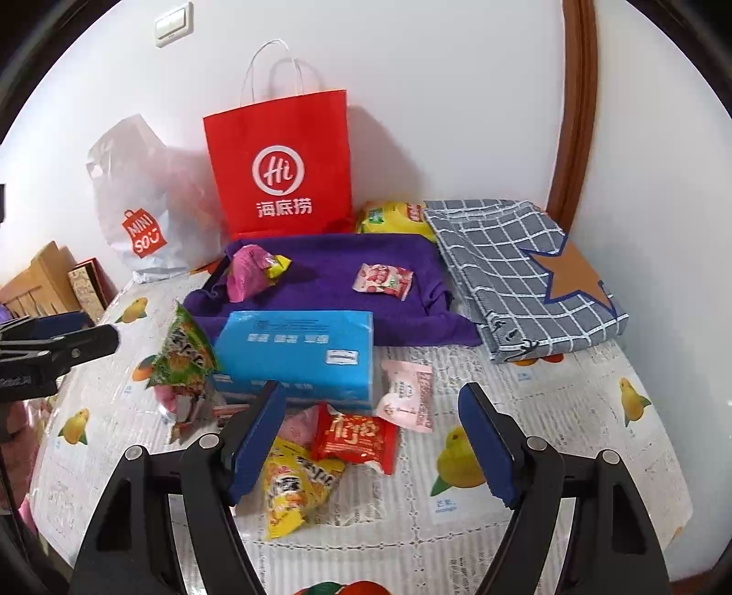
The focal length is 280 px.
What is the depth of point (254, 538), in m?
0.159
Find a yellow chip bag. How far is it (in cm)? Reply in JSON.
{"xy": [298, 484], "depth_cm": 15.7}
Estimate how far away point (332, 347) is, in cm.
24.4
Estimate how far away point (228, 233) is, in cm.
48.5
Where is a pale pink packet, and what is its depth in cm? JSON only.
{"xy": [405, 405], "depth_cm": 24.5}
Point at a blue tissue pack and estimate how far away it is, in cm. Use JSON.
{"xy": [319, 354], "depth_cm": 23.9}
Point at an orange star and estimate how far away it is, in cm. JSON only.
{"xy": [573, 275], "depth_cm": 36.8}
